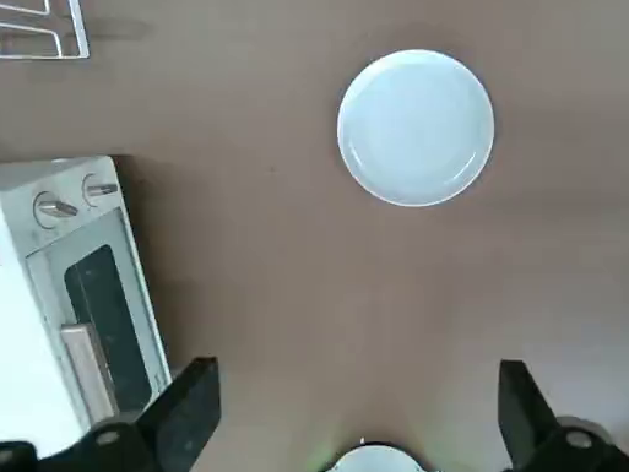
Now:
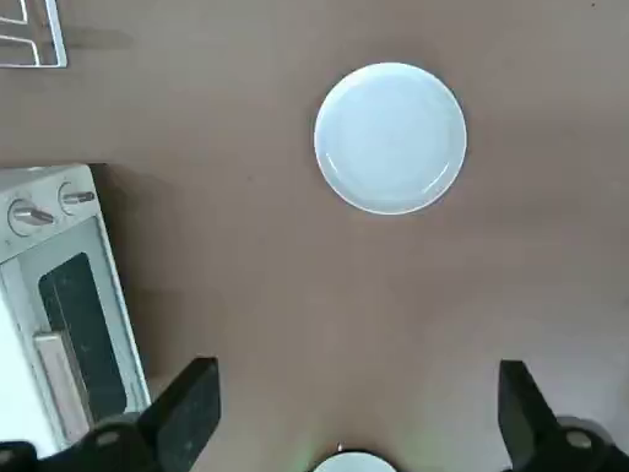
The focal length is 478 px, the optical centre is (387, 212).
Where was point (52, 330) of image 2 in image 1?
[77, 322]
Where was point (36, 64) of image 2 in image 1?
[58, 55]
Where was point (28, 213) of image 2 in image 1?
[53, 206]
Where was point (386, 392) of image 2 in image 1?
[409, 386]
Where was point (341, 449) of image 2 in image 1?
[363, 442]
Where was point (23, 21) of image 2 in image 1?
[45, 11]
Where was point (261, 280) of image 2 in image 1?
[283, 272]
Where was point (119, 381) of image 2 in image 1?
[143, 372]
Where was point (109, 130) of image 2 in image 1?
[131, 121]
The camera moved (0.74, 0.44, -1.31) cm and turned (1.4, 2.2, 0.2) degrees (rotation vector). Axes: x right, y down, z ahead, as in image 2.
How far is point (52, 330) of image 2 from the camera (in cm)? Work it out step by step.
Match in image 1: (77, 322)
Lens distortion: small
Without the rotation = (77, 322) rotated by (-1.4, -2.2, -0.2) degrees = (49, 339)
Parallax in y = 339 - 330 = 9 px, too small to triangulate
Depth by eye ≈ 49.1 cm
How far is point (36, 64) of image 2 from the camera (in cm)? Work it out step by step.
Match in image 1: (58, 55)
Lens distortion: small
Without the rotation = (58, 55) rotated by (-1.4, -2.2, -0.2) degrees = (32, 65)
Parallax in x = 32 - 36 = -4 px, too small to triangulate
Depth by eye ≈ 56.4 cm
